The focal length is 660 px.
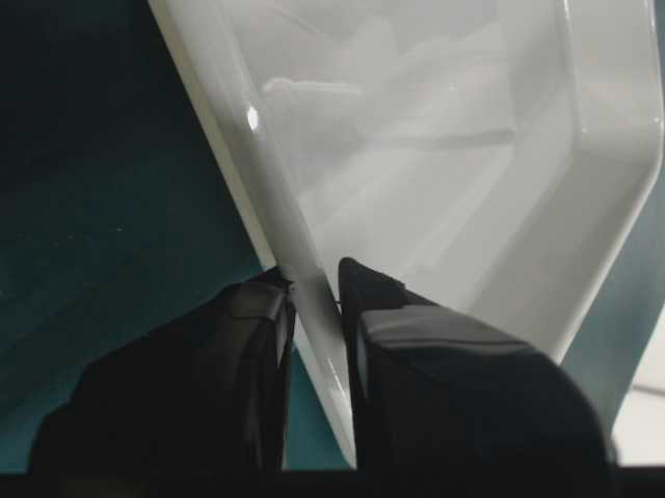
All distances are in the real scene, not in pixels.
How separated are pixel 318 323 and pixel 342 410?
0.104ft

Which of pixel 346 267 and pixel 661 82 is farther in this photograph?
pixel 661 82

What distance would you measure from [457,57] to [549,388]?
19.6cm

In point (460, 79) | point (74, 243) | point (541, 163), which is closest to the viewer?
point (74, 243)

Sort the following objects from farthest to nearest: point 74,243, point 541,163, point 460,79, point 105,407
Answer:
point 541,163, point 460,79, point 74,243, point 105,407

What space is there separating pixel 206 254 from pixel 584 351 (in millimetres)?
323

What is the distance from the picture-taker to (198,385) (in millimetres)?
88

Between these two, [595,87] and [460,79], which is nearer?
[460,79]

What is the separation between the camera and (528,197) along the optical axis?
324 mm

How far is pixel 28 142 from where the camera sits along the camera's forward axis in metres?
0.143

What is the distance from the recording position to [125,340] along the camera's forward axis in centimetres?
16.4

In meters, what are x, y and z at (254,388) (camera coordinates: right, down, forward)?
(-0.009, 0.020, 0.090)

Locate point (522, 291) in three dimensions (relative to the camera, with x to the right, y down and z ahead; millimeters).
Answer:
(88, 20, 287)

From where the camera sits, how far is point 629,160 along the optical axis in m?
0.352

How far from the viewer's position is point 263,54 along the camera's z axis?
0.596 ft

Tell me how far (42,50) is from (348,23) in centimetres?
9.6

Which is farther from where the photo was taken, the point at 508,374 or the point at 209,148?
the point at 209,148

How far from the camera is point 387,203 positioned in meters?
0.235

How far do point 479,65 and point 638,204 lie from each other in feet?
0.385

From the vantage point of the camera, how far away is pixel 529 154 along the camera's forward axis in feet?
1.052

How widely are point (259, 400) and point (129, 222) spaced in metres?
0.082

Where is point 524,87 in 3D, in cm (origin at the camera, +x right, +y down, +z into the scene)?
(9.5, -7.4, 30.9)

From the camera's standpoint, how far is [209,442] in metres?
0.083
